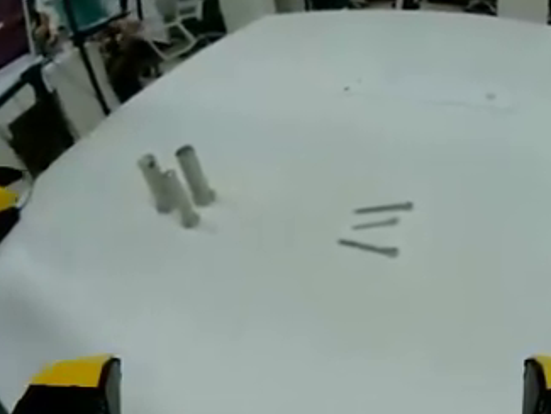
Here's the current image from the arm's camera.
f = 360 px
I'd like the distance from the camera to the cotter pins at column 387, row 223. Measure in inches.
12.1 in
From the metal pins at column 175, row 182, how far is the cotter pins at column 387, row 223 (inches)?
7.8 in
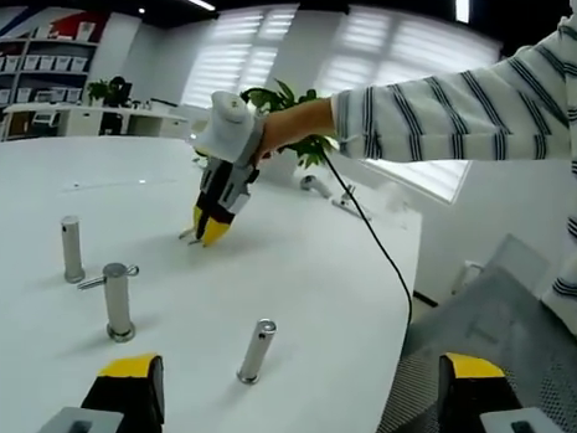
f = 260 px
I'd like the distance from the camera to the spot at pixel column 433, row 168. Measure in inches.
82.3 in
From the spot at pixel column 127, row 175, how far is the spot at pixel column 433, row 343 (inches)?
26.0 in
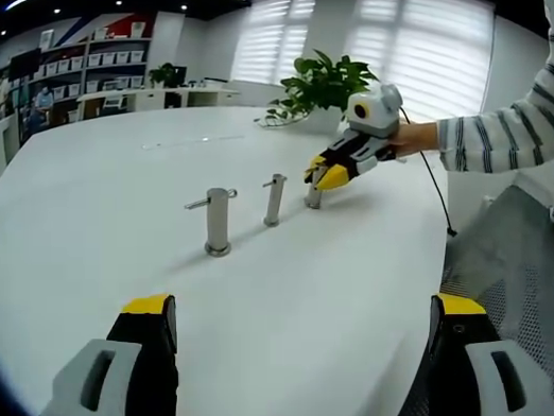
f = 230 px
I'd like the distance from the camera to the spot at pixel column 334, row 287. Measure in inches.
8.0 in
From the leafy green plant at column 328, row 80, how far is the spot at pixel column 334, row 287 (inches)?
31.8 in
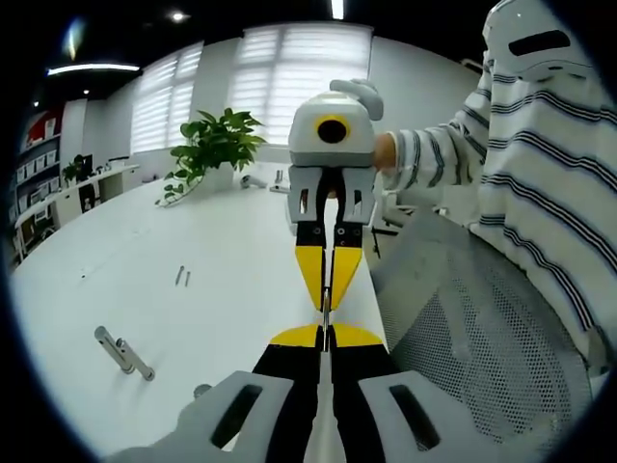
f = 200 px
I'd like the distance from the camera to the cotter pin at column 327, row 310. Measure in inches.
5.4 in
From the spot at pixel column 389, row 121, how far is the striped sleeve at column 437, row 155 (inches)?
87.7 in
